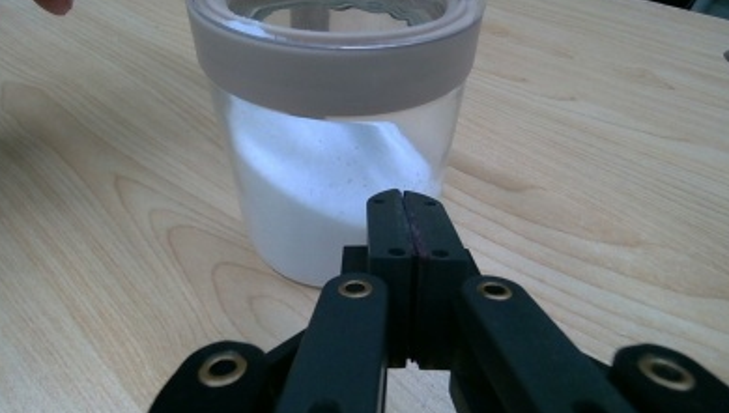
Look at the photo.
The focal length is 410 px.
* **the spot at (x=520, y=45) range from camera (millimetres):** 303
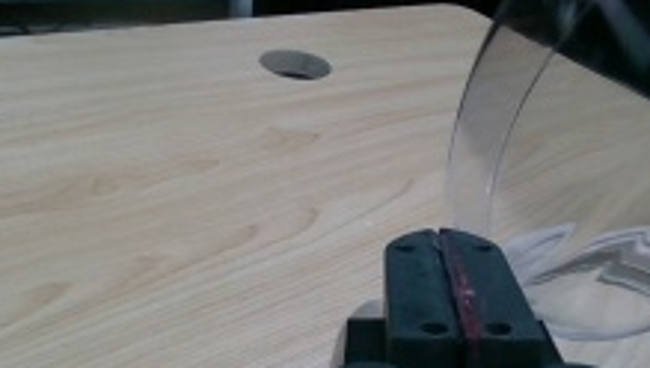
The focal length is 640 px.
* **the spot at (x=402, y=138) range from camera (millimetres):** 390
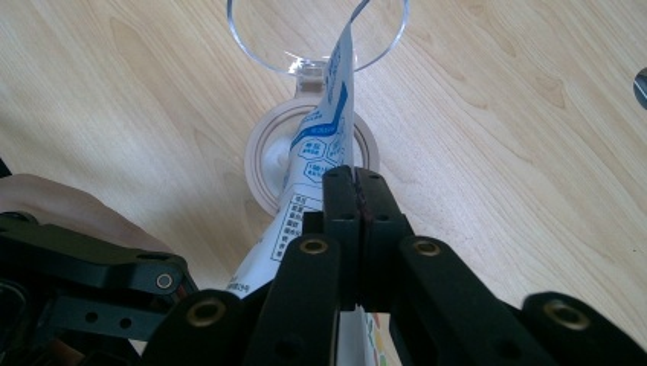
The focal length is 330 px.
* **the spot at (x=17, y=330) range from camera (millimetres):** 95
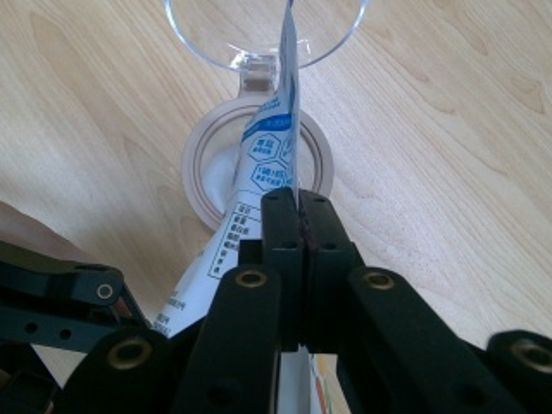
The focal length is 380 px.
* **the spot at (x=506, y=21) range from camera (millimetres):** 322
